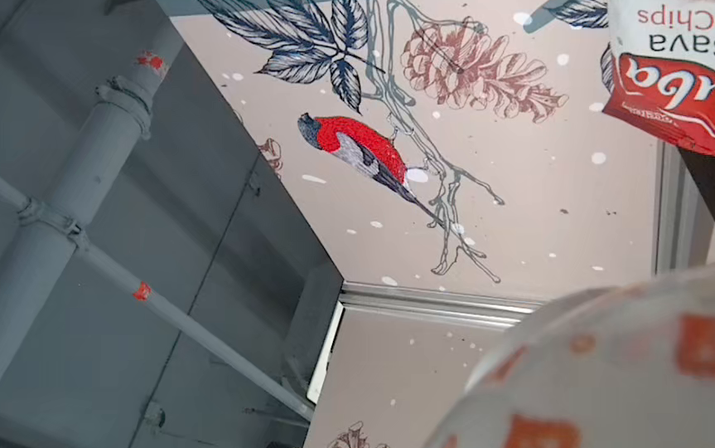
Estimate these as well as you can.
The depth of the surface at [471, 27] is 0.526m.
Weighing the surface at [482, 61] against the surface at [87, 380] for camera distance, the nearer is the surface at [482, 61].
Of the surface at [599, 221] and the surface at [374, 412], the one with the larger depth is the surface at [374, 412].
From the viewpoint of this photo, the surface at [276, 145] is 0.777m away.
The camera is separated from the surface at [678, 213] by 0.549m.
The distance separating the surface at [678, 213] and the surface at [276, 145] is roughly 0.498m.
